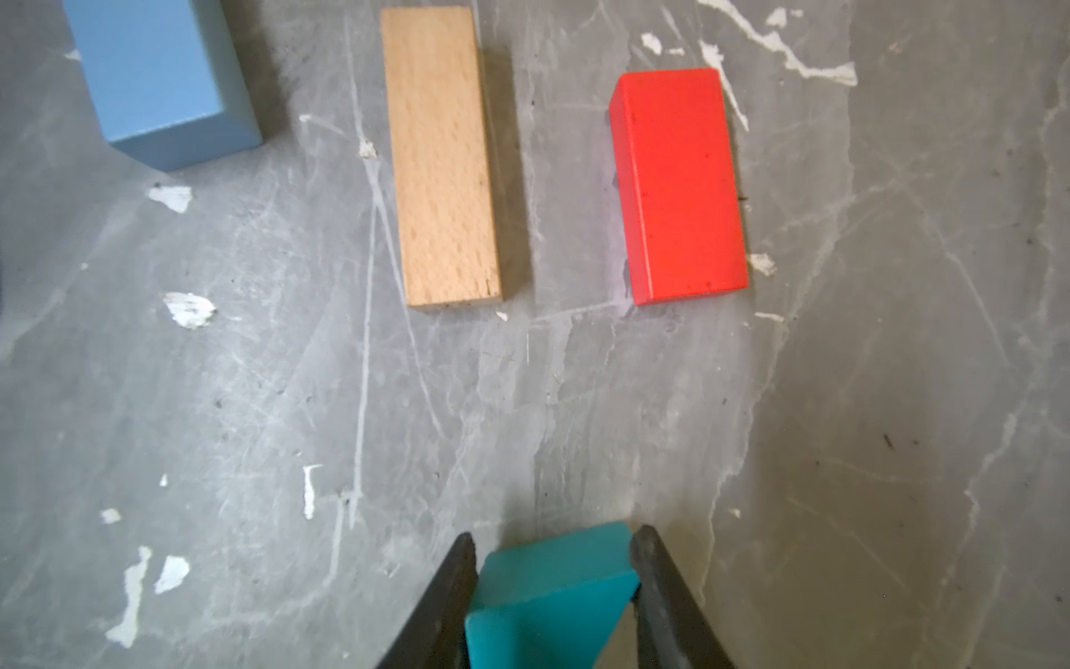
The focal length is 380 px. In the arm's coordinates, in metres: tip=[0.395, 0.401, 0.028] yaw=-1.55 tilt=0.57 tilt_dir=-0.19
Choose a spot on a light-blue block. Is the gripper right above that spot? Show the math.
Light-blue block: pixel (555, 588)
Going straight down, the gripper lands at: (540, 548)
Offset right in the picture ≈ 0.002 m
Offset up in the picture ≈ -0.004 m
Picture right, in the arm's axes = (cos(yaw), sin(yaw)) = (cos(-1.55), sin(-1.55)) = (0.021, -1.000)
Picture up, in the arm's axes = (-sin(yaw), cos(yaw)) = (1.000, 0.021)
Move = offset right × picture right + offset up × picture up = 0.002 × (0.021, -1.000) + (-0.004) × (1.000, 0.021) = (-0.004, -0.002) m
New position = tip + move = (0.395, 0.401) + (-0.004, -0.002) = (0.391, 0.399) m
Length of the move = √((-0.004)² + (-0.002)²) = 0.004 m
Lined up (within 0.02 m)? 0.004 < 0.02, so yes
